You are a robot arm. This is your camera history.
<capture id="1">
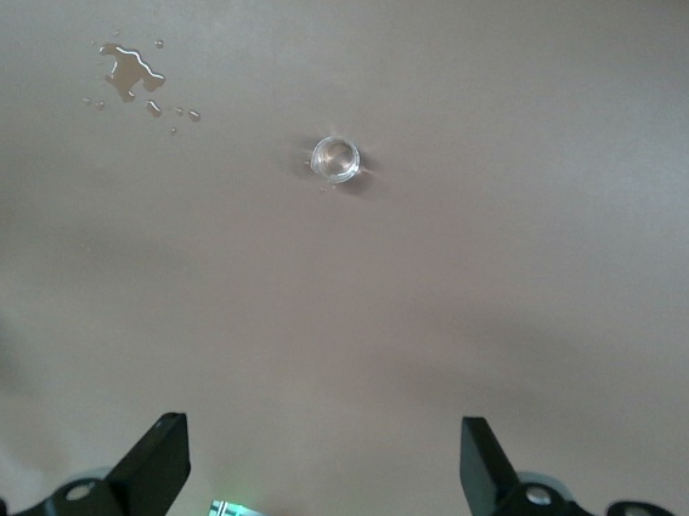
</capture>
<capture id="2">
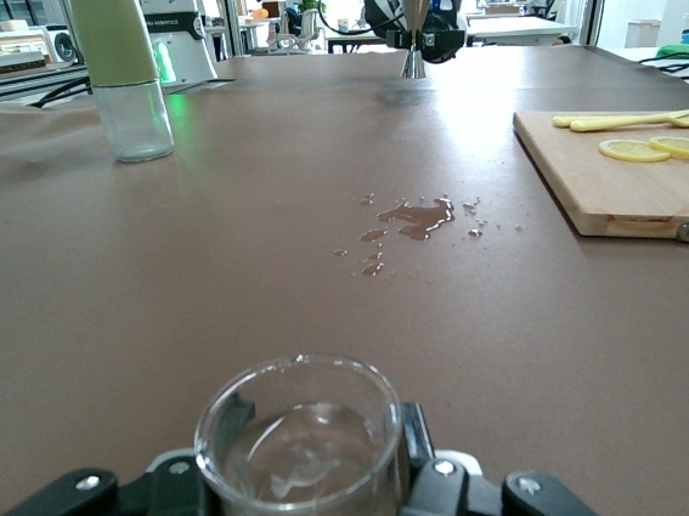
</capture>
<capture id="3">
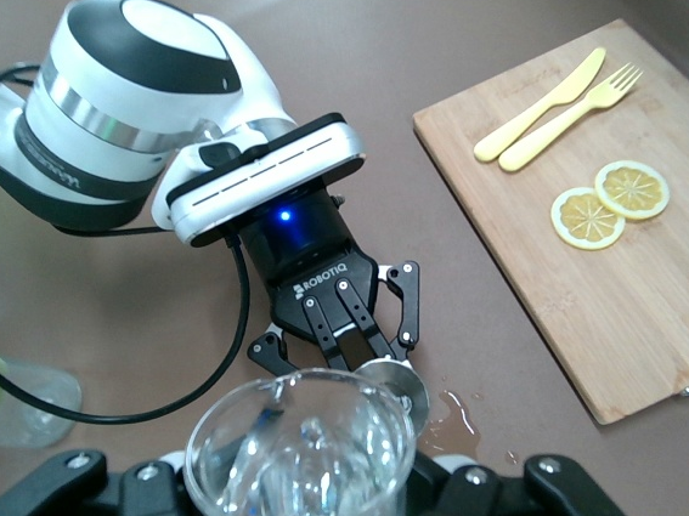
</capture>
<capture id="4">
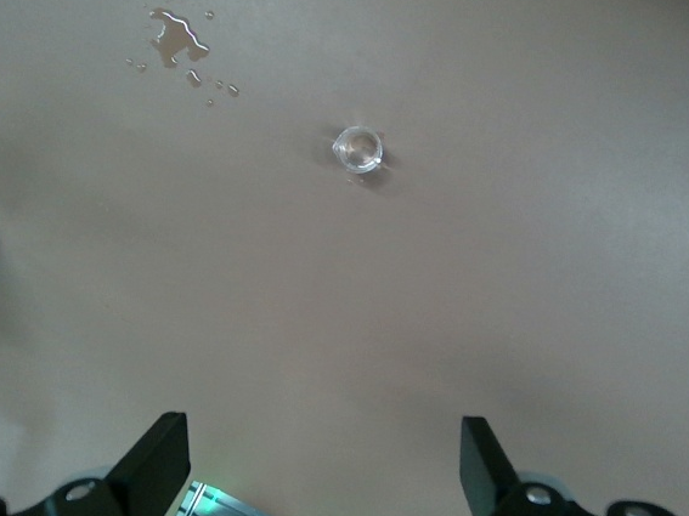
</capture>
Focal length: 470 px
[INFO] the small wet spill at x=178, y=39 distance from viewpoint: 551 millimetres.
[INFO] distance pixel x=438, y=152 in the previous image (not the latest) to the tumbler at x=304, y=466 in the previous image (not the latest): 388 millimetres.
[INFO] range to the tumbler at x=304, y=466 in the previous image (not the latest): 120 millimetres.
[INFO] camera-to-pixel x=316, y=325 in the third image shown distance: 285 millimetres.
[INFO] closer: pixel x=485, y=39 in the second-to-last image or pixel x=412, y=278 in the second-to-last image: Pixel x=412, y=278 in the second-to-last image.
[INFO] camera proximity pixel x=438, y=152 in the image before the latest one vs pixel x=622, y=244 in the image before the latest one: Pixel x=622, y=244 in the image before the latest one.
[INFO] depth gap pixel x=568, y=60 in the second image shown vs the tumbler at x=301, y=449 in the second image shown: 1003 millimetres.
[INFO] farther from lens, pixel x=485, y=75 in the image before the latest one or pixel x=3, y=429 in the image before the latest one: Pixel x=485, y=75 in the image before the latest one.
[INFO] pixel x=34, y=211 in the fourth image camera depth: 611 millimetres.
